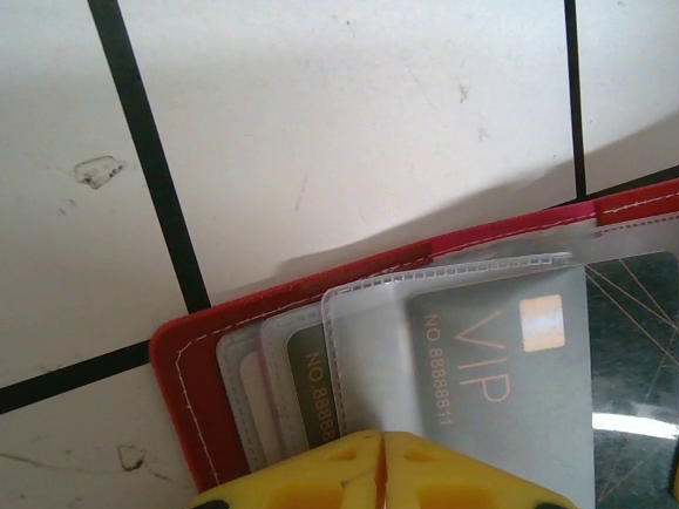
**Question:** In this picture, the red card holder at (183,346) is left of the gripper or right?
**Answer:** left

